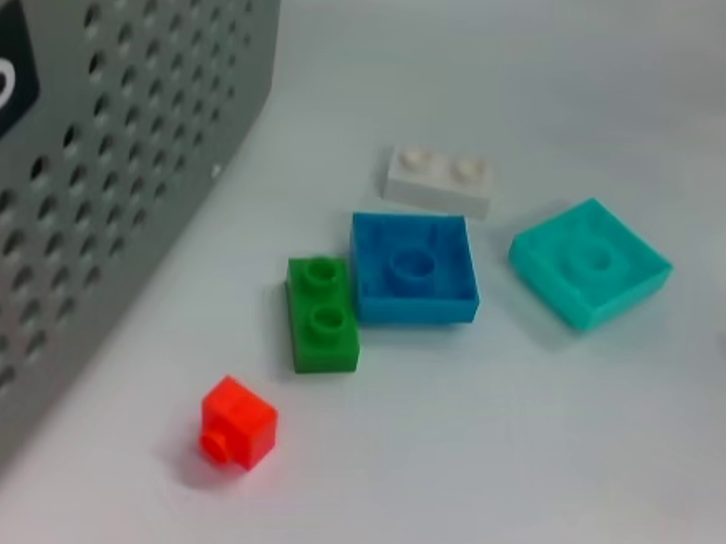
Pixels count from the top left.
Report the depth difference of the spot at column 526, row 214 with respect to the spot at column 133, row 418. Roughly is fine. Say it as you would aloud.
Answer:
six centimetres
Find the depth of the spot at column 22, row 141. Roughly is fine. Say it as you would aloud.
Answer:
seventeen centimetres
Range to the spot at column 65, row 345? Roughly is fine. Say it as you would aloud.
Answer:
twenty-two centimetres
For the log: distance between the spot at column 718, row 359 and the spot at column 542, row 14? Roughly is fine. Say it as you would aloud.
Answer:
fifteen centimetres
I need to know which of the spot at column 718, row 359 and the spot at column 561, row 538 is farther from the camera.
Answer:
the spot at column 718, row 359
